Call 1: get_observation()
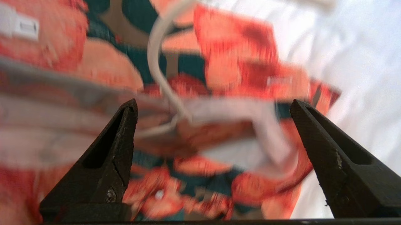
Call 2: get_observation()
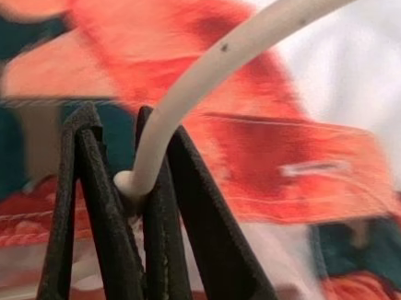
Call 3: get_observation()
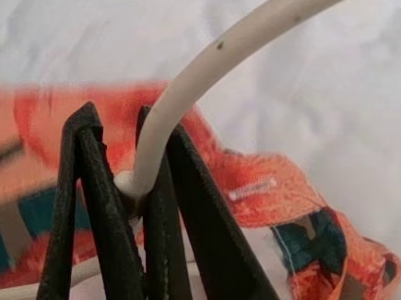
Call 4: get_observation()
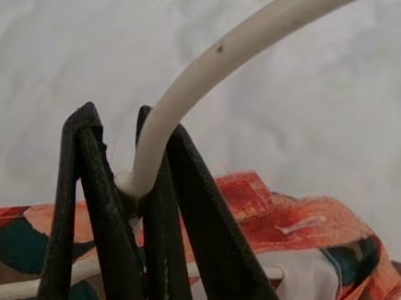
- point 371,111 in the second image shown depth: 345 mm.
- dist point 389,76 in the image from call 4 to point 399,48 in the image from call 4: 25 mm.
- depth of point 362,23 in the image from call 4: 479 mm.
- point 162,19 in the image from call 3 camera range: 455 mm.
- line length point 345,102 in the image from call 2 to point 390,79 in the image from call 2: 26 mm.
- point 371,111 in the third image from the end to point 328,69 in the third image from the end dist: 33 mm.
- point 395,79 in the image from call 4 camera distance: 458 mm.
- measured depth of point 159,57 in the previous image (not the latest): 444 mm.
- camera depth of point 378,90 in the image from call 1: 263 mm.
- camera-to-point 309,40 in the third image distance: 443 mm.
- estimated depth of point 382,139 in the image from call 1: 246 mm.
